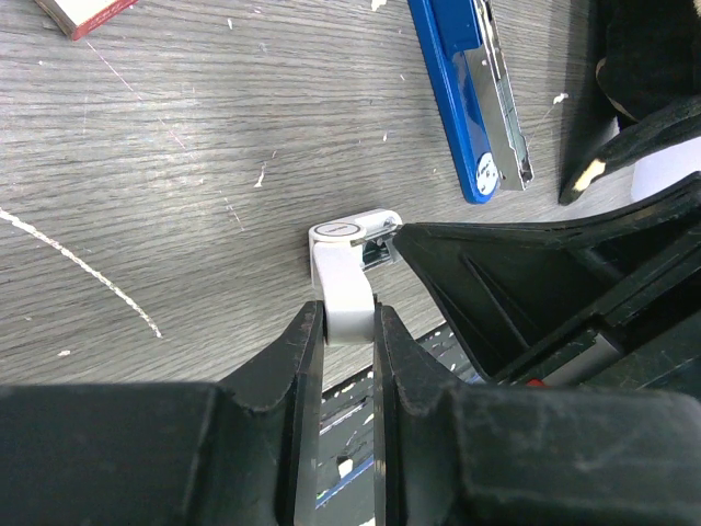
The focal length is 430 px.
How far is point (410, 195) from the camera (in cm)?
24.9
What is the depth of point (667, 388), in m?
0.132
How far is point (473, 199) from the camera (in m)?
0.287
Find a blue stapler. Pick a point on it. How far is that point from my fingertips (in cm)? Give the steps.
Where the fingertips would meet: pixel (344, 314), depth ~ 14.9 cm
Blue stapler: pixel (456, 30), depth ~ 21.9 cm
Forward = object depth - fingertip depth = 21.9 - 14.9 = 7.0 cm
Right of the fingertips ~ 5.6 cm
Down from the fingertips ~ -13.8 cm
Total distance = sqrt(forward**2 + right**2 + down**2) = sqrt(7.0**2 + 5.6**2 + (-13.8)**2) = 16.5 cm
